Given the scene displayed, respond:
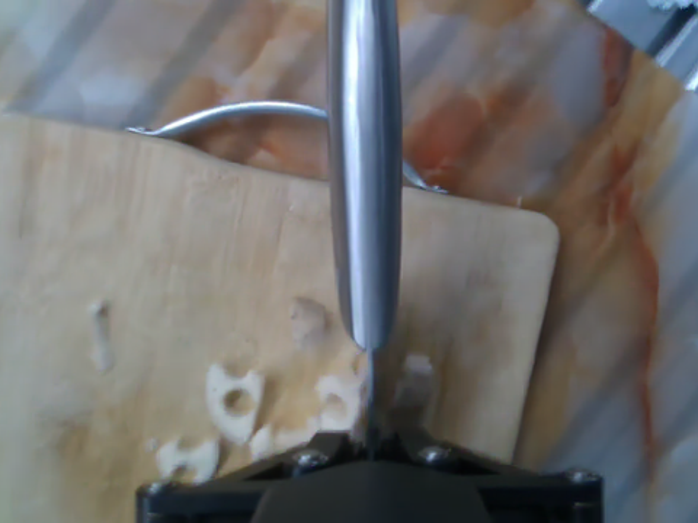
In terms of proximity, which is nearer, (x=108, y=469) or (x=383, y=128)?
(x=383, y=128)

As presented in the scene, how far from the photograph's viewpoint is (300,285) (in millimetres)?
271

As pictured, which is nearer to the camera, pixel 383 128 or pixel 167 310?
pixel 383 128

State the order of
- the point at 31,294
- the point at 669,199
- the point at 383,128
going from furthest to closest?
the point at 669,199 > the point at 31,294 > the point at 383,128

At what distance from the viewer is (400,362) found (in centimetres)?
27.6

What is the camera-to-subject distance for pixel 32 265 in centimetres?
26.5

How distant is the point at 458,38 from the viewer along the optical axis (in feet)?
0.922

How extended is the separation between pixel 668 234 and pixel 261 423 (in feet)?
0.658

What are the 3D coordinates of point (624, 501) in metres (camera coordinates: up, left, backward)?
(-0.115, -0.132, -0.310)

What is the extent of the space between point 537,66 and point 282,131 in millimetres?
115

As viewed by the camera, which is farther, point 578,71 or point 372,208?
point 578,71

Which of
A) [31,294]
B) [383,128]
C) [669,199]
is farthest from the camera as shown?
[669,199]

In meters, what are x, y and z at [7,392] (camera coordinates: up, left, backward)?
(-0.052, 0.135, -0.269)

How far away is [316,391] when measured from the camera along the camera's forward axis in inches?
10.84

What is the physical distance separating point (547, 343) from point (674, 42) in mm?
146

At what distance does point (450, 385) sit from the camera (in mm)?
279

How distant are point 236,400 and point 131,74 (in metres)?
0.141

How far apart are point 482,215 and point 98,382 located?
0.170m

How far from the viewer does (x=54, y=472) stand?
274 millimetres

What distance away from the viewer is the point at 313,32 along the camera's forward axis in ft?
0.911

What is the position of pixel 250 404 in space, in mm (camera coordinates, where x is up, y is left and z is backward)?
(-59, 40, -275)

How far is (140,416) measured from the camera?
0.896ft

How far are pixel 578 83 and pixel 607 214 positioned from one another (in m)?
0.060
